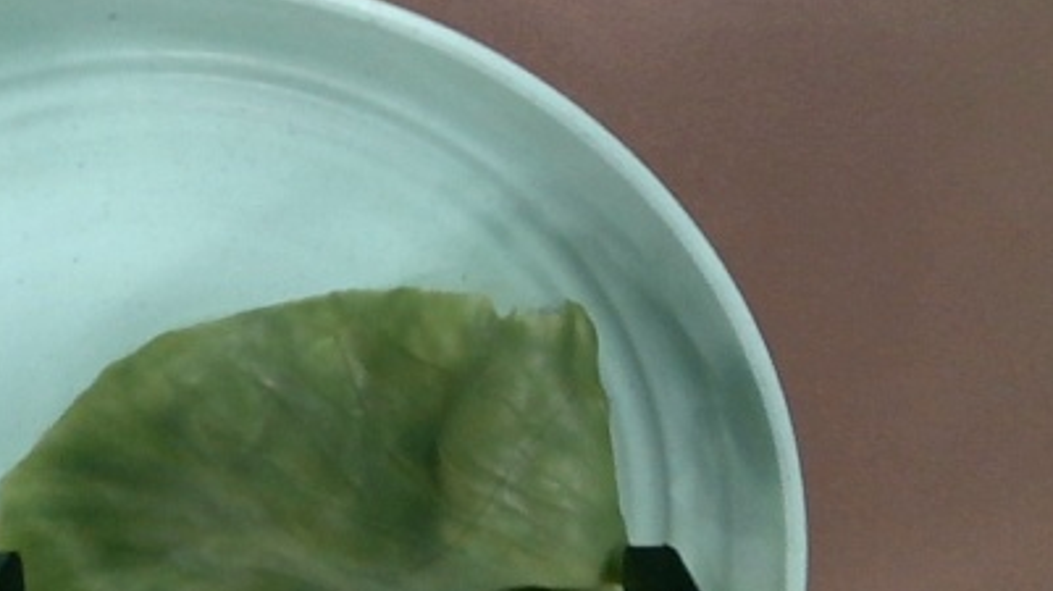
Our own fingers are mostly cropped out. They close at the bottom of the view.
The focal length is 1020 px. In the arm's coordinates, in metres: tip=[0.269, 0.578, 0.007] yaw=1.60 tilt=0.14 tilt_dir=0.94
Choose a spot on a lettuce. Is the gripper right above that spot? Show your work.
Lettuce: pixel (316, 531)
Going straight down, the gripper lands at: (328, 563)
Offset right in the image ~ -0.002 m
Offset up in the image ~ 0.012 m
Image right, in the arm's axes = (cos(yaw), sin(yaw)) = (cos(1.60), sin(1.60)) = (-0.029, 1.000)
Image up, in the arm's axes = (-sin(yaw), cos(yaw)) = (-1.000, -0.029)
Move = offset right * image right + offset up * image up = -0.002 * (-0.029, 1.000) + 0.012 * (-1.000, -0.029) = (-0.012, -0.002) m
Target = tip + move = (0.269, 0.578) + (-0.012, -0.002) = (0.257, 0.576) m
Distance to move = sqrt((-0.012)**2 + (-0.002)**2) = 0.012 m
Lined up (within 0.02 m)? 0.012 < 0.02, so yes
